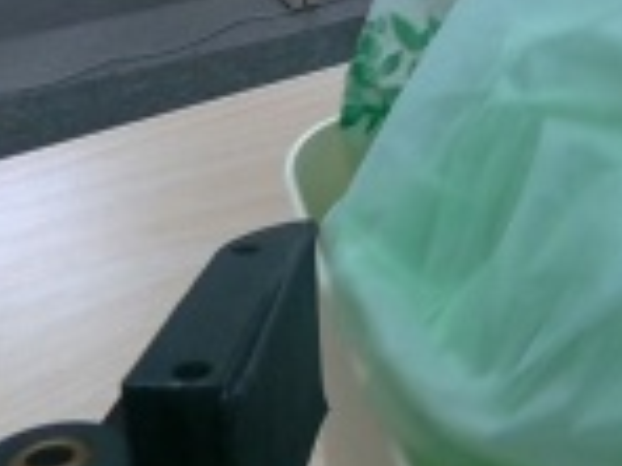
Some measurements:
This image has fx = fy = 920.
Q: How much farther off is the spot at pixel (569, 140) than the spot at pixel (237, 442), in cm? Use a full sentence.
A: Relative to the camera, the spot at pixel (569, 140) is deeper than the spot at pixel (237, 442) by 7.6 cm.
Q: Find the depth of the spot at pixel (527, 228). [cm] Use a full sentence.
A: The estimated depth of the spot at pixel (527, 228) from the camera is 15.3 cm.
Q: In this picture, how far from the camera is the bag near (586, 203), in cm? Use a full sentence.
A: The camera sees the bag near (586, 203) at a depth of 14.7 cm.
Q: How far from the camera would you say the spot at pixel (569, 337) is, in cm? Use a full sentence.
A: From the viewpoint of this photo, the spot at pixel (569, 337) is 14.3 cm away.
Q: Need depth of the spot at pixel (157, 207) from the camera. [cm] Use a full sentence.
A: From the lens, the spot at pixel (157, 207) is about 44.8 cm away.
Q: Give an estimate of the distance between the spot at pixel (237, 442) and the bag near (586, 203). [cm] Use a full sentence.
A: distance from the spot at pixel (237, 442) to the bag near (586, 203) is roughly 9.1 cm
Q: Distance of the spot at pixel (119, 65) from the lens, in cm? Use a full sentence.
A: In camera coordinates, the spot at pixel (119, 65) has a depth of 174.5 cm.
